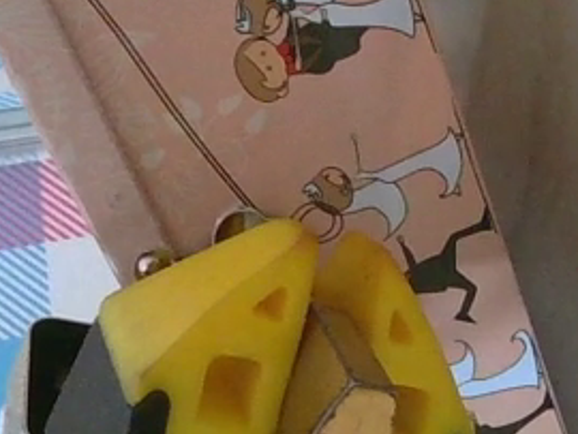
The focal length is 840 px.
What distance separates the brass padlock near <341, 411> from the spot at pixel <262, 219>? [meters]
0.060m
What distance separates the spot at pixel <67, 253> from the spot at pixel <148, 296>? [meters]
0.664m
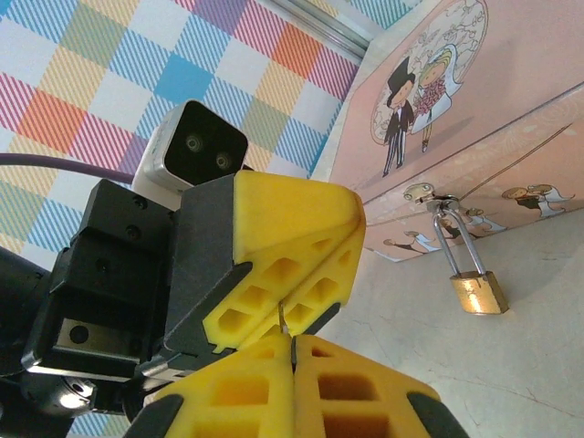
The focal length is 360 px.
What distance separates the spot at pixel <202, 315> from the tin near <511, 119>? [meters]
0.164m
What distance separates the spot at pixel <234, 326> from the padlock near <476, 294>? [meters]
0.176m
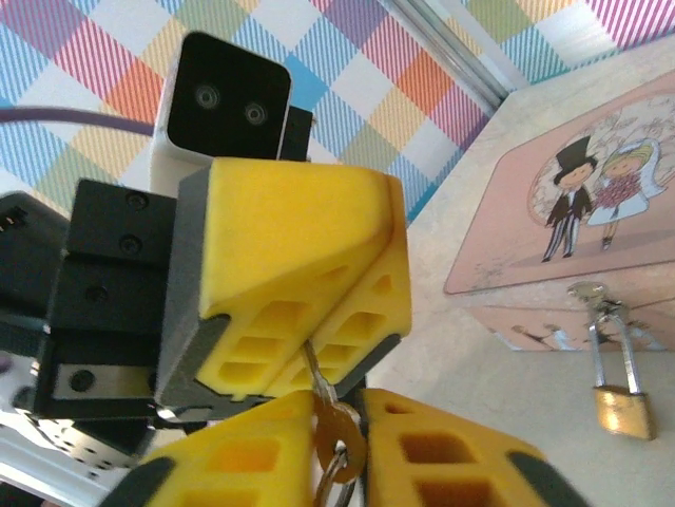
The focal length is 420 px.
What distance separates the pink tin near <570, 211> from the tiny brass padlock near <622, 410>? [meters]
0.129m
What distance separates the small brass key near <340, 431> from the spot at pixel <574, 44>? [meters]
0.701m
